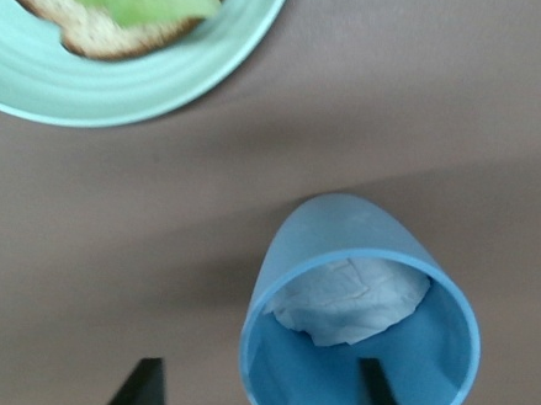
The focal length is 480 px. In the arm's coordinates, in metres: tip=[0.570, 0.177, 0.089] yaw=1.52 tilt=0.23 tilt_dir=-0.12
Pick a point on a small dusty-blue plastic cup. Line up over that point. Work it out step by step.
Small dusty-blue plastic cup: at (301, 384)
Going straight down, the gripper lands at: (259, 379)
Error right in the picture ≈ 0.014 m
Error up in the picture ≈ -0.021 m
Picture right, in the arm's axes = (cos(yaw), sin(yaw)) = (cos(1.52), sin(1.52)) = (0.051, 0.999)
Picture up, in the arm's axes = (-sin(yaw), cos(yaw)) = (-0.999, 0.051)
Move = error right × picture right + error up × picture up = 0.014 × (0.051, 0.999) + (-0.021) × (-0.999, 0.051) = (0.022, 0.013) m
New position = tip + move = (0.570, 0.177) + (0.022, 0.013) = (0.592, 0.190) m
Length of the move = √(0.022² + 0.013²) = 0.026 m
Lined up to begin with (within 0.02 m)? 0.026 ≥ 0.02, so no
